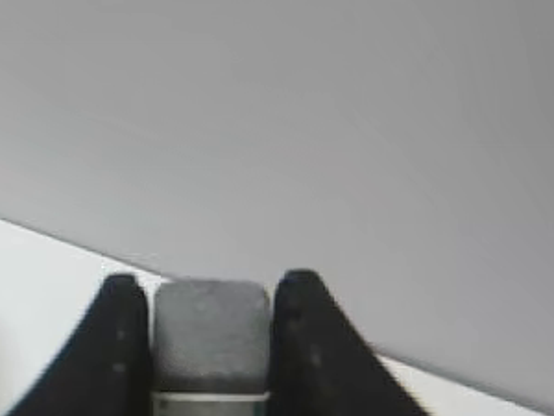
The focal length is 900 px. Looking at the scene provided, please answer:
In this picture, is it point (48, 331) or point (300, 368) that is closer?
point (300, 368)

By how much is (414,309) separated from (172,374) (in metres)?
0.245

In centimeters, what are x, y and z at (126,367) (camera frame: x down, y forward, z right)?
(1.6, 9.3, -1.5)

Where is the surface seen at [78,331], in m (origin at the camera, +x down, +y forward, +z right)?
(0.014, 0.100, -0.022)

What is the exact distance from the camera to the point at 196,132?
0.340 meters

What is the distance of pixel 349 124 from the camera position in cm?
31.0

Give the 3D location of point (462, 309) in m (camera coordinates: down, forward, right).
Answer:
(0.036, 0.334, 0.067)

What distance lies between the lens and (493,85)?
0.919 ft

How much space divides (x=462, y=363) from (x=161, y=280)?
12.9cm

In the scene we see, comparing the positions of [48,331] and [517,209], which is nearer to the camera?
[517,209]

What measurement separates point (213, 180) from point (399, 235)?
2.94 inches

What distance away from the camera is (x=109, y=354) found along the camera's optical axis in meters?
0.095

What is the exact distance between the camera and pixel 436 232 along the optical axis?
1.051 feet

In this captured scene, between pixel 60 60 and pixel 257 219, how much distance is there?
99 millimetres

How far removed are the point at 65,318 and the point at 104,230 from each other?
4.7 cm

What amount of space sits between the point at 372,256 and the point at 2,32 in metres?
0.169

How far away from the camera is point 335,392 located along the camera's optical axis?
9.0cm

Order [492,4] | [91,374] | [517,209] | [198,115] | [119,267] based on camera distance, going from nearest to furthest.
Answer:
[91,374] < [492,4] < [517,209] < [198,115] < [119,267]

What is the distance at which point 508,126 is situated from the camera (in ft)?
0.938

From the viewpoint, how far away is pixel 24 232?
40.8 centimetres

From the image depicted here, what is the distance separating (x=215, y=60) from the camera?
317 mm

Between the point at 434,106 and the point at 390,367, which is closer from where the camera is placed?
the point at 434,106

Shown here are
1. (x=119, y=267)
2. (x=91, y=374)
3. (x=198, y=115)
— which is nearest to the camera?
(x=91, y=374)
